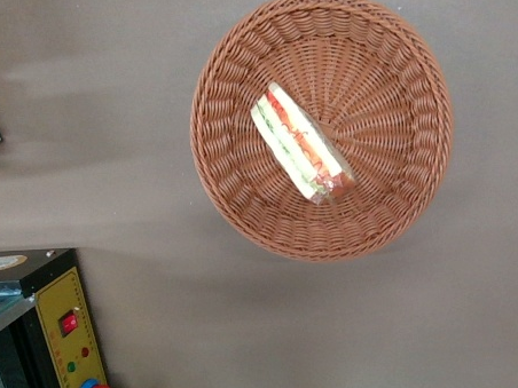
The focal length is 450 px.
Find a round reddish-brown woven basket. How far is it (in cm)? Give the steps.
Position in the image: (348, 60)
Edge pixels: (191, 125), (452, 125)
Size in pixels = 452 - 191 = 261 px
True size ≈ 28.8 cm
Depth = focal length * true size / size in pixels = 450 * 28.8 / 261 = 49.7 cm
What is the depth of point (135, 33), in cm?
51.3
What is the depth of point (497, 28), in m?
0.503
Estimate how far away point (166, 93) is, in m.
0.535
